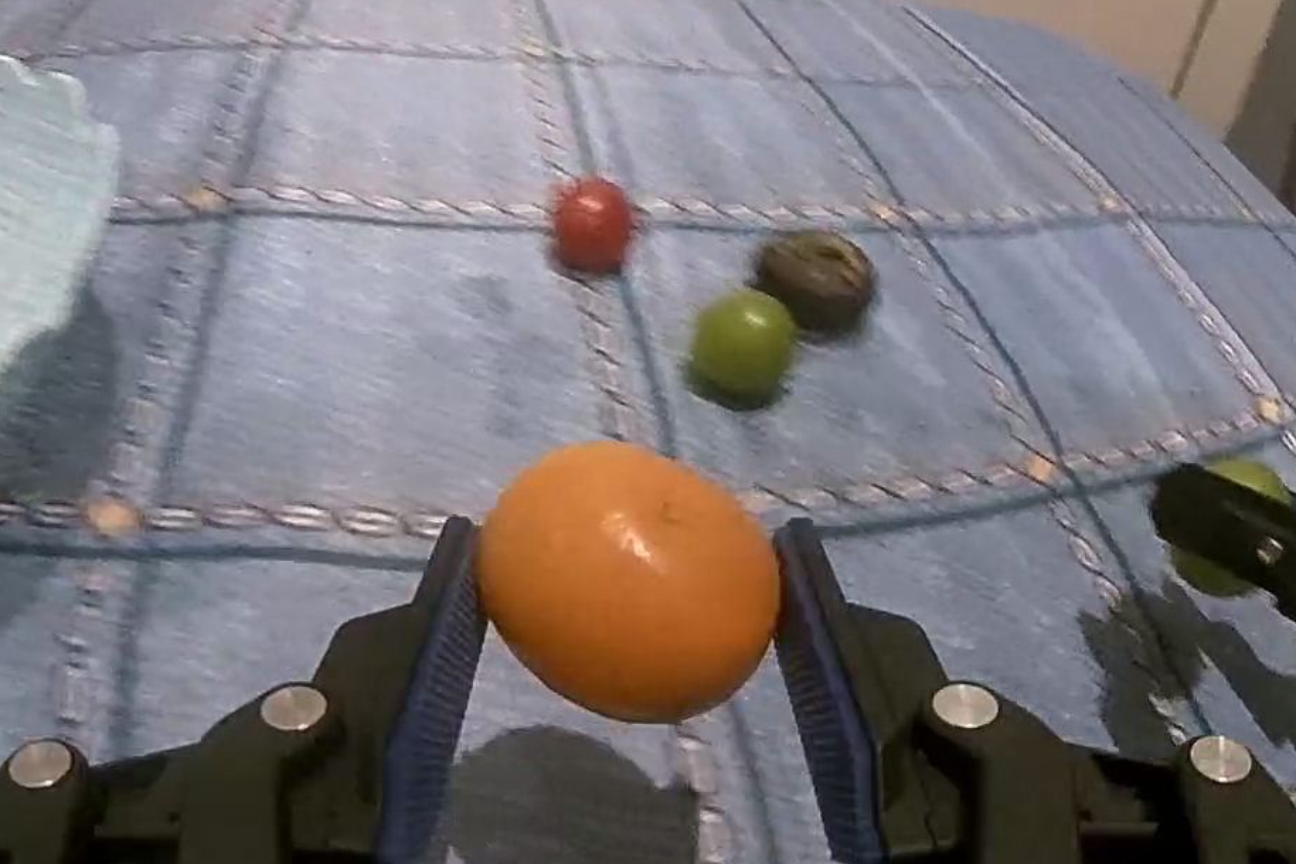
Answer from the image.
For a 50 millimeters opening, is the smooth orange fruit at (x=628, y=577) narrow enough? yep
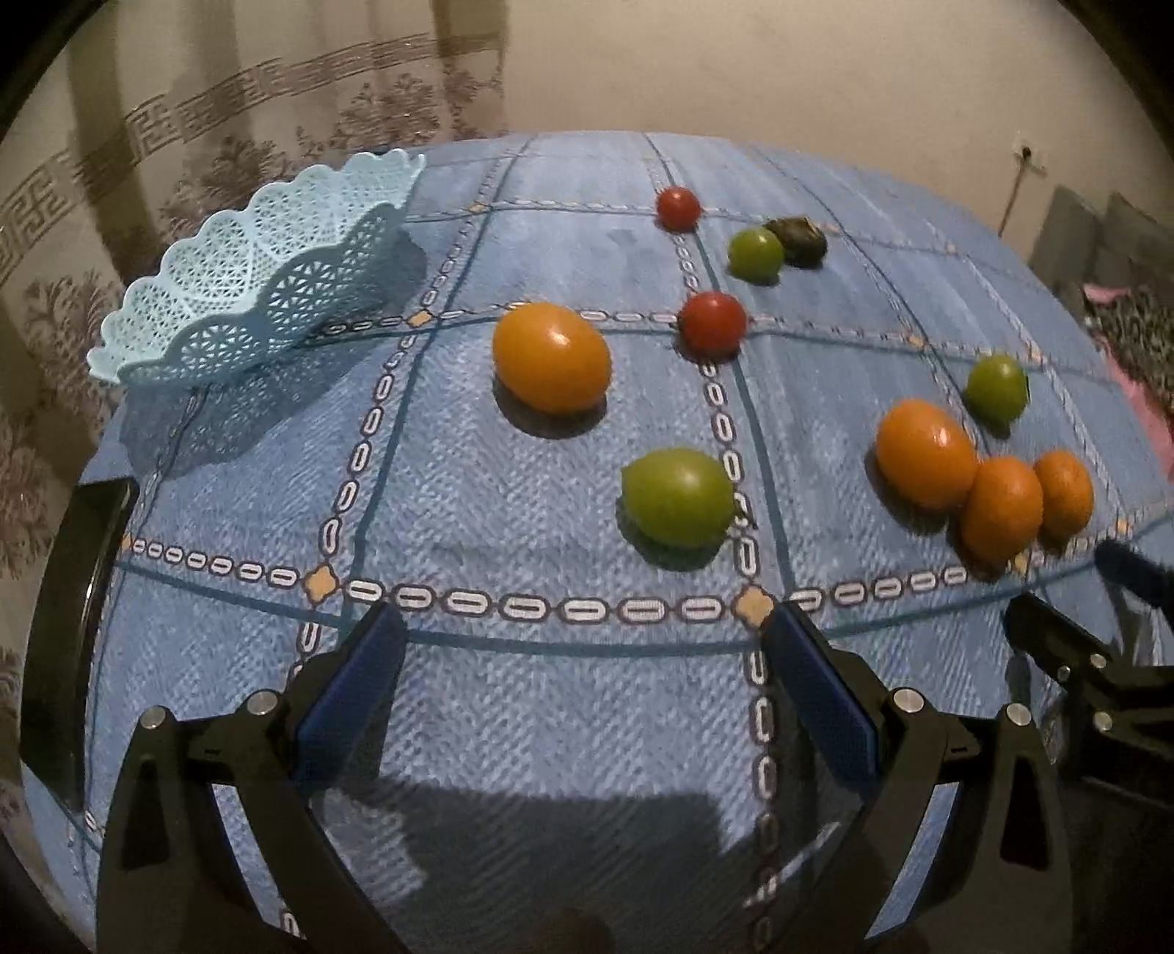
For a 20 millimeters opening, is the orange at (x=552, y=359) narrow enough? nope
